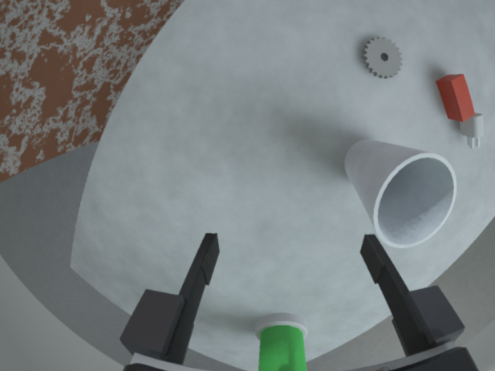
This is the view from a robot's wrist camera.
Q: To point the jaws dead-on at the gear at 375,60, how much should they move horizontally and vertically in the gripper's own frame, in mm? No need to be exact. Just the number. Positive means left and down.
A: [-92, -115]
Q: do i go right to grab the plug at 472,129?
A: Yep.
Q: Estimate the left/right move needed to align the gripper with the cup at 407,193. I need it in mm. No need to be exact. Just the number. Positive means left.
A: -116
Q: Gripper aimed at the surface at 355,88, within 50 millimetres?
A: Nope.
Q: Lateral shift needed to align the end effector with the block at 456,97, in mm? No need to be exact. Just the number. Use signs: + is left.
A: -189
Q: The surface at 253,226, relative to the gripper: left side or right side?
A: left
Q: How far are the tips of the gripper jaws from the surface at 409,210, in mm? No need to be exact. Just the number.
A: 128
